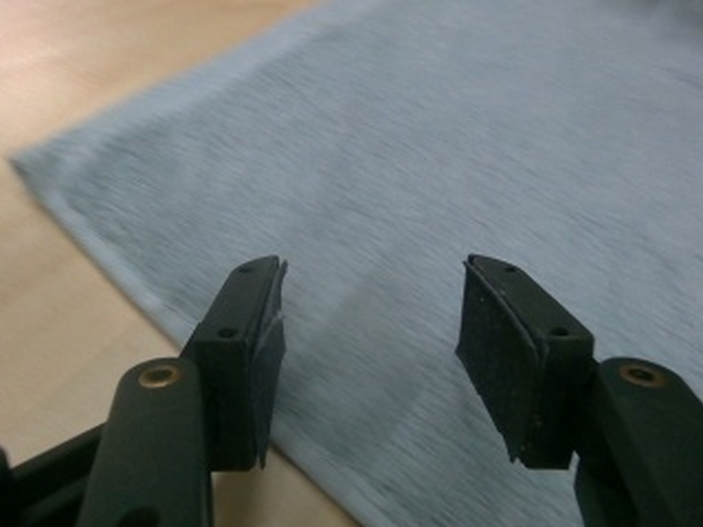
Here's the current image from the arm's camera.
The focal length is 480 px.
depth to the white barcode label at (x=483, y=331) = Not in the image.
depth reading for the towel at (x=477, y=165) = 17.9 centimeters.
